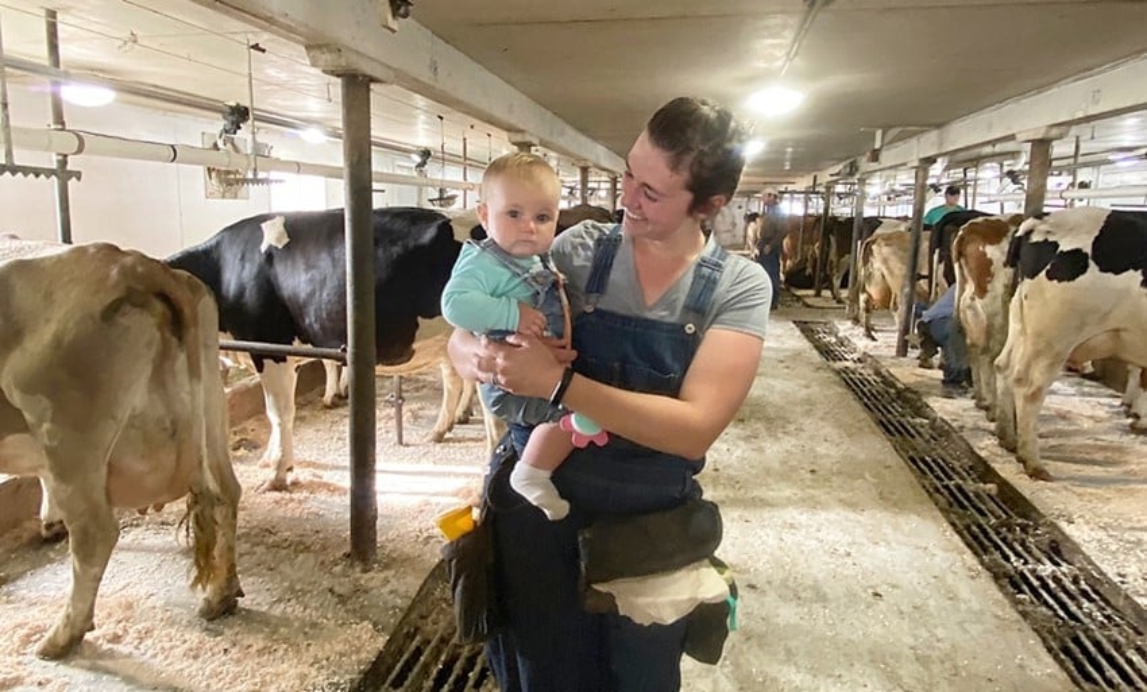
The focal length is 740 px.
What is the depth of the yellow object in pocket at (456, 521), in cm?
152.0
